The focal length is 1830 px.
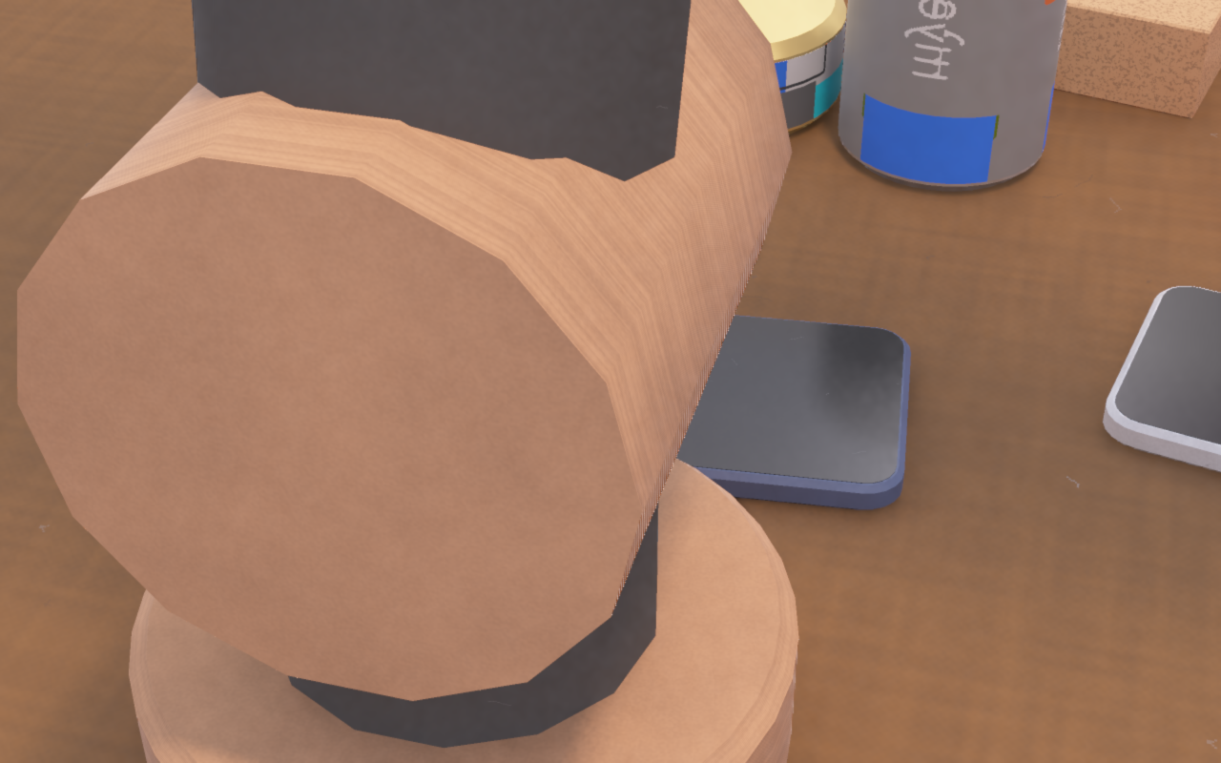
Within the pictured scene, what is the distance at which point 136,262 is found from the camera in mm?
269

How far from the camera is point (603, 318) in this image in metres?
0.263

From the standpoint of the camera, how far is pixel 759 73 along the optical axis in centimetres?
33.6

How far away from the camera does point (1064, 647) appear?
16.15 inches

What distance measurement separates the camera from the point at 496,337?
0.258 m

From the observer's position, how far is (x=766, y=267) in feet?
1.761

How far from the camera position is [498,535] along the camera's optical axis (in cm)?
28.1

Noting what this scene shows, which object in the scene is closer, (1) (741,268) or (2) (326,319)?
(2) (326,319)

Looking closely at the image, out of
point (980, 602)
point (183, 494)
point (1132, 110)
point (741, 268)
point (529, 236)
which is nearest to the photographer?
point (529, 236)

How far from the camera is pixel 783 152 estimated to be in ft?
1.148

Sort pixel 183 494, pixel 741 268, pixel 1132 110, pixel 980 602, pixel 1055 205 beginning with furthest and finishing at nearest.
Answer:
pixel 1132 110
pixel 1055 205
pixel 980 602
pixel 741 268
pixel 183 494

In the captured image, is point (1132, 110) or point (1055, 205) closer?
point (1055, 205)

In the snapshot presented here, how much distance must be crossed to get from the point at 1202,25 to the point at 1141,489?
0.681ft

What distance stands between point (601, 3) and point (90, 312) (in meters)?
0.090

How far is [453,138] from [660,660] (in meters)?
0.134

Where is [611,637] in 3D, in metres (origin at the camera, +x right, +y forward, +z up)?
(0.000, 0.342, -0.048)

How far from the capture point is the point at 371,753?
339 mm

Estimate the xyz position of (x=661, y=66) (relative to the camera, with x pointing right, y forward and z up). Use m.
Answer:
(0.008, 0.280, 0.048)

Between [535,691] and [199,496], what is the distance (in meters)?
0.077

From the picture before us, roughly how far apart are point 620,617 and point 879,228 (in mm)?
243

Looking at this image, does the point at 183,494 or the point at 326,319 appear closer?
the point at 326,319

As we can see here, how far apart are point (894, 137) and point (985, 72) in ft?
0.116

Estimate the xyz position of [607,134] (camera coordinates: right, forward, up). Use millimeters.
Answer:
(-1, 275, 37)
